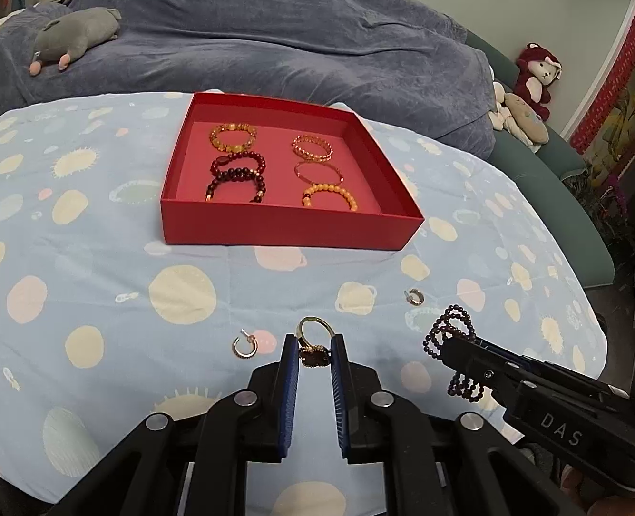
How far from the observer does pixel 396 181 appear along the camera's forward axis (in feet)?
1.043

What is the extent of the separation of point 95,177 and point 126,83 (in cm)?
69.2

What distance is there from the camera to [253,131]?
0.368m

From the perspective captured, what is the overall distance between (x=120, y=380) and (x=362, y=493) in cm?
18.0

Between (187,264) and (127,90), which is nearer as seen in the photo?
(187,264)

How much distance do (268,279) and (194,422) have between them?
17.3 centimetres

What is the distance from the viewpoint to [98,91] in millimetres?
613

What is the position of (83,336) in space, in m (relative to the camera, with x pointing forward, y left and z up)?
(0.156, 0.168, -0.055)

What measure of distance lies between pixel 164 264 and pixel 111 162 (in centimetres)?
17.2

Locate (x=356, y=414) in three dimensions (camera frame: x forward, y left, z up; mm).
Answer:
(70, -11, -42)

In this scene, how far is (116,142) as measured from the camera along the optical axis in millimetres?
291

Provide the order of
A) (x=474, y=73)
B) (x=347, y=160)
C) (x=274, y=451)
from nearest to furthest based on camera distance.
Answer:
(x=274, y=451), (x=347, y=160), (x=474, y=73)

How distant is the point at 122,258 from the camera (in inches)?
8.04

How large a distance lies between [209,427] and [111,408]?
14.1cm

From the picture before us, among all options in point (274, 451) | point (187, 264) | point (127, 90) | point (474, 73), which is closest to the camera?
point (274, 451)

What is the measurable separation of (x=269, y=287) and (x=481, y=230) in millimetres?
347

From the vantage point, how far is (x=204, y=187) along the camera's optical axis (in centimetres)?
28.3

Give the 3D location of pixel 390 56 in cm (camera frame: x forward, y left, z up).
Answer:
(108.5, -33.5, 92.5)

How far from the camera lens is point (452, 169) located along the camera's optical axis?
521 mm

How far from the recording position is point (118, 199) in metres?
0.238

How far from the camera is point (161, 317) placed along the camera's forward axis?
188 mm

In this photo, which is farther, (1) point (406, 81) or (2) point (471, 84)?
(2) point (471, 84)

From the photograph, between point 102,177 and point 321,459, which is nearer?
point 321,459
